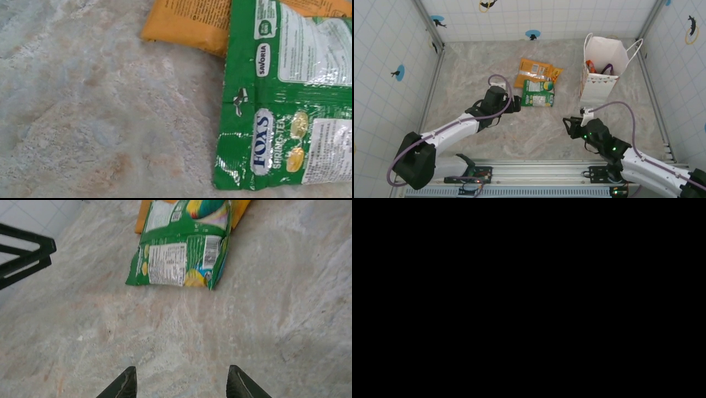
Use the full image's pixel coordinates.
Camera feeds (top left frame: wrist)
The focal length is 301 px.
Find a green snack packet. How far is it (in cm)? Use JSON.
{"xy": [320, 95], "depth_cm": 19.6}
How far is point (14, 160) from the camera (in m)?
0.17
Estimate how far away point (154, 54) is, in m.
0.22
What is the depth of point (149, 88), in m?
0.21
